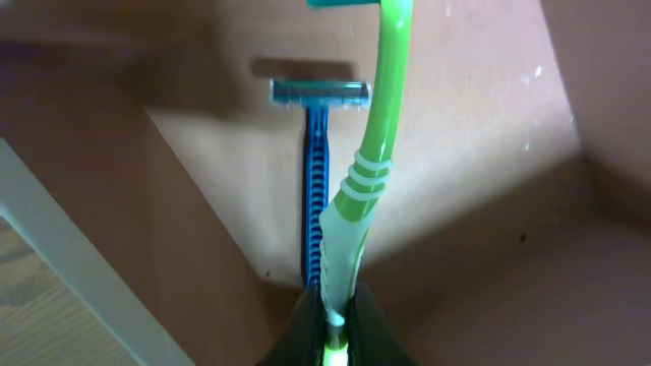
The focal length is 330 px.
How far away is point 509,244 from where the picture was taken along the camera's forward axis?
18.8 cm

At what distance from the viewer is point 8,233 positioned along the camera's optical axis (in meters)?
0.157

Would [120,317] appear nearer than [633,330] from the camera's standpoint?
Yes

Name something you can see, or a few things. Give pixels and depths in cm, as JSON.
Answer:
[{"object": "blue razor", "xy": [317, 151], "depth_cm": 16.0}, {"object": "box", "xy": [489, 204], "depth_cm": 18.1}, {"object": "green toothbrush", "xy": [378, 141], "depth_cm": 7.1}]

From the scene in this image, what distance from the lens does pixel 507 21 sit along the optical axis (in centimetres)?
15.6

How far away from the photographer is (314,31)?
147 mm

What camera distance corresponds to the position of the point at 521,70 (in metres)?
0.163

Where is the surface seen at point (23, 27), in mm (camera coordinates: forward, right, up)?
(135, -125, 64)

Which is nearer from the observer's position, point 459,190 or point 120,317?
point 120,317

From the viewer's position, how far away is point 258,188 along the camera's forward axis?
0.163 m

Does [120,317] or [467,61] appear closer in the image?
[120,317]

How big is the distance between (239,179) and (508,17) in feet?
0.492

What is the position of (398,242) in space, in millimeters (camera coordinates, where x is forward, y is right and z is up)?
(180, 38, -32)

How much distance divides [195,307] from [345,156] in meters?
0.094

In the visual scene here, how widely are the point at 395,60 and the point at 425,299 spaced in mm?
163

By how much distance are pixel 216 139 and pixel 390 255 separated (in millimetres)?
109

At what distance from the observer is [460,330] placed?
0.173 m

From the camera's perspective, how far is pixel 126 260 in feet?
0.305
